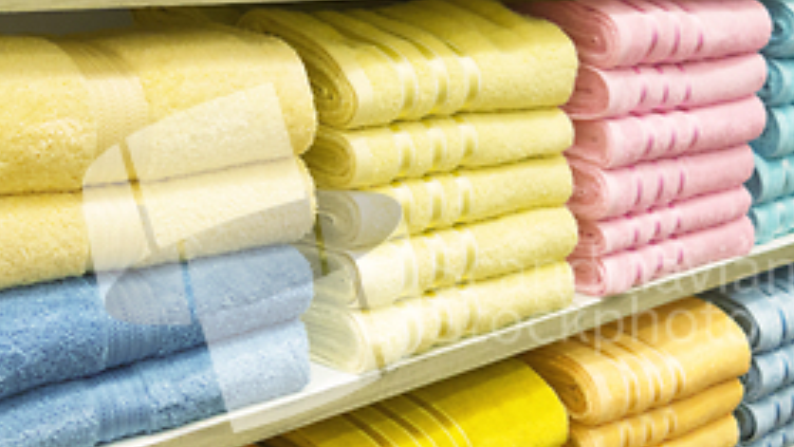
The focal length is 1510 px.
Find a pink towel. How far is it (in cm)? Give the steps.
Location: (658, 24)
Endpoints: (525, 9), (769, 24)
Size in pixels = √((769 - 525)² + (24 - 9)²) = 244 px
Physical size ≈ 26.2 cm
Distance = focal length · physical size / size in pixels = 1510 · 26.2 / 244 = 162.1 cm
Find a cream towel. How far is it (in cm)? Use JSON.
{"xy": [58, 106], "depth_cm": 107.8}
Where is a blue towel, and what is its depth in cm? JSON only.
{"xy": [61, 328], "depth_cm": 109.2}
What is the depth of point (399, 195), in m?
1.355
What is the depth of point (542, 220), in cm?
150.1
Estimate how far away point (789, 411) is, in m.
1.943
